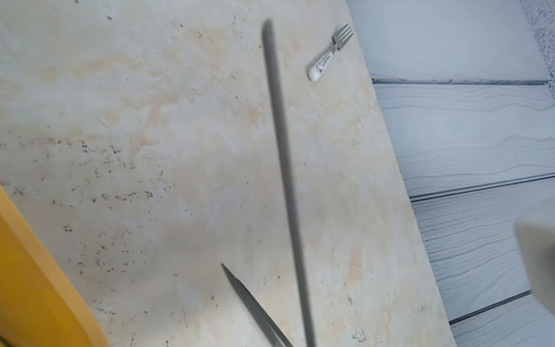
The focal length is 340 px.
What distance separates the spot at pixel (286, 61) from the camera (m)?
It's roughly 0.454 m from the lens.

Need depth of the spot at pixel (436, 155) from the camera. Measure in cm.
Roughly 67.0 cm.

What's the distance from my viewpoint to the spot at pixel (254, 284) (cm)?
Close to 28.4 cm.

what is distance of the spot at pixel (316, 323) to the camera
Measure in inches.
Approximately 13.2 in.

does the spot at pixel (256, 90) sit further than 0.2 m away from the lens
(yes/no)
Yes.

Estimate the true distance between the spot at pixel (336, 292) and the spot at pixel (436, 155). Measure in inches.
Somewhere around 15.3 in.

